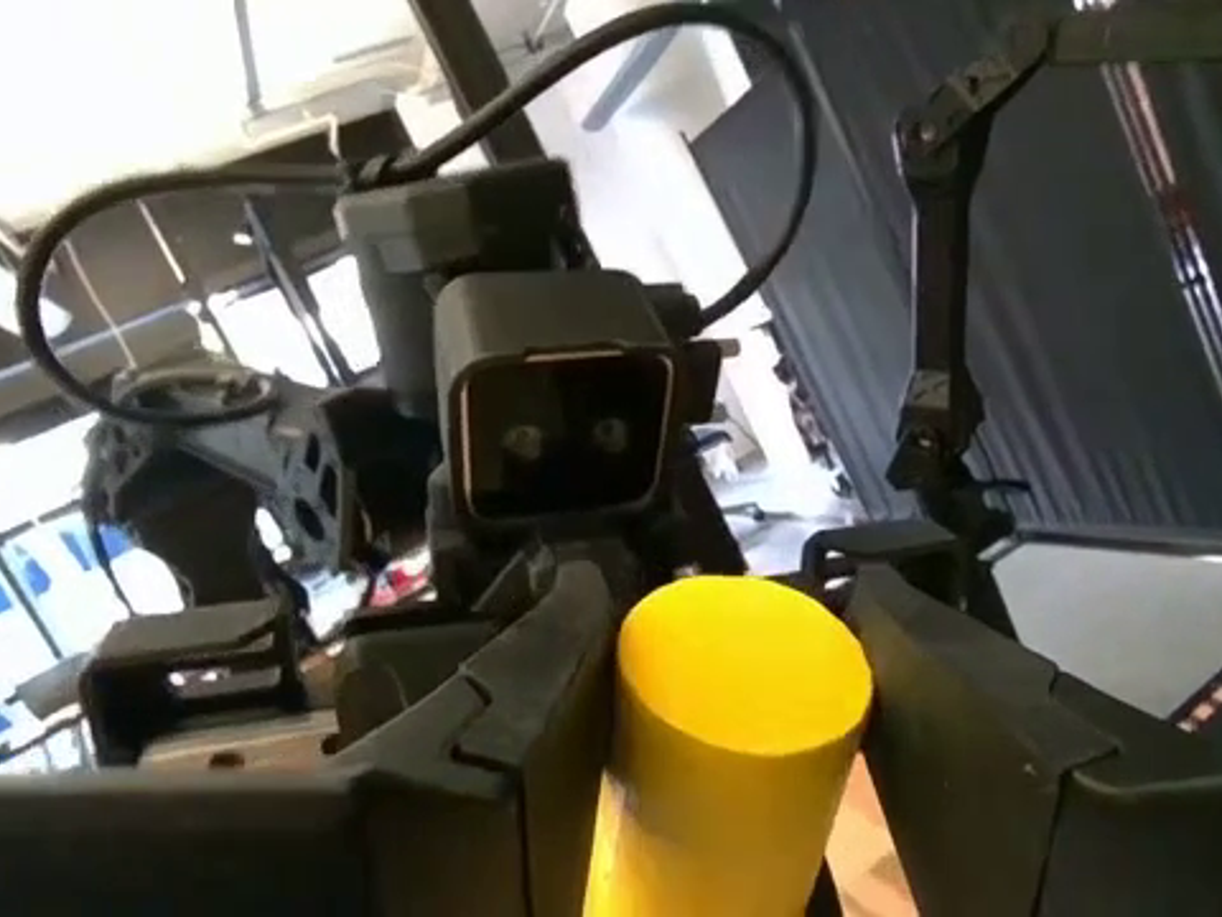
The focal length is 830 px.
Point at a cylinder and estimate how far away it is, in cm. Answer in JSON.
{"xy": [742, 742], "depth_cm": 8.4}
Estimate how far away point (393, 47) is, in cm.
387.7
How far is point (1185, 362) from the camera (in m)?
1.895
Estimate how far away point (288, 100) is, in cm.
383.9
